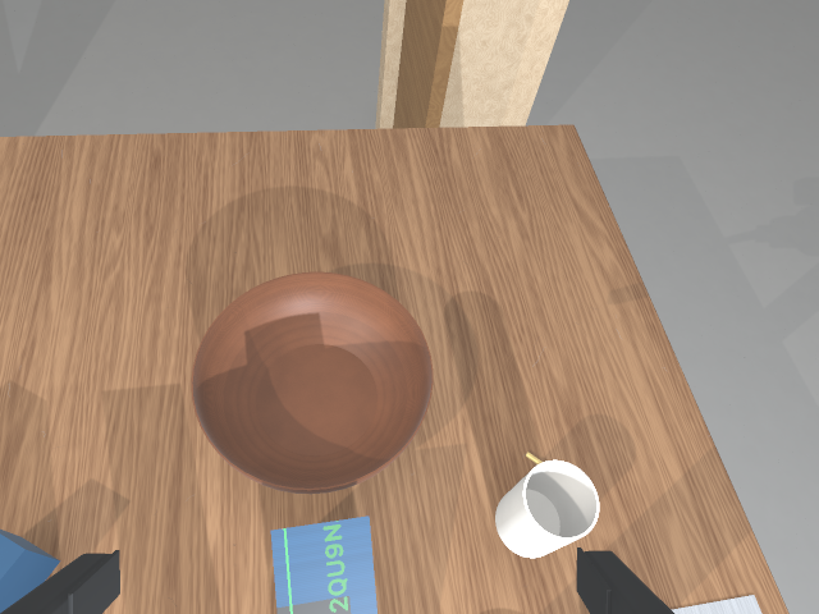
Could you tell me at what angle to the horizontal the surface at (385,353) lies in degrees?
37
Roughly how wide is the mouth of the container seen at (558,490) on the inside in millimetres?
46
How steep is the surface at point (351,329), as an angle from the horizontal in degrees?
36
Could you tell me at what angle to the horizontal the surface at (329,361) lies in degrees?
0
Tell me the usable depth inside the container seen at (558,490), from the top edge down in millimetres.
69
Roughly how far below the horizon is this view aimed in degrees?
58
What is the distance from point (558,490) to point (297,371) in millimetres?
221
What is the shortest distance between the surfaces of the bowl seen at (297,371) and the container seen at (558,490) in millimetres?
76
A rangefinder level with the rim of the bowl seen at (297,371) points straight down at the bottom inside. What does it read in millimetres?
52
